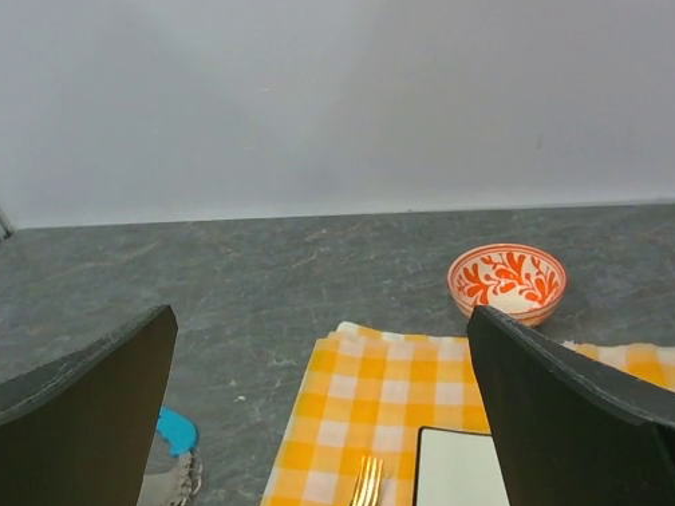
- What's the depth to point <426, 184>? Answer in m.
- 0.774 meters
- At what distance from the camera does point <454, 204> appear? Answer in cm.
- 77.8 centimeters
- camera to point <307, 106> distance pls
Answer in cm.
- 74.0 centimeters
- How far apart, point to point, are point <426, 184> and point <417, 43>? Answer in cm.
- 20.1 centimeters
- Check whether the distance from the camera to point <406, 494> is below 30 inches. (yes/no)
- yes
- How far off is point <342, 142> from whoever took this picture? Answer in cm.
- 76.3 centimeters
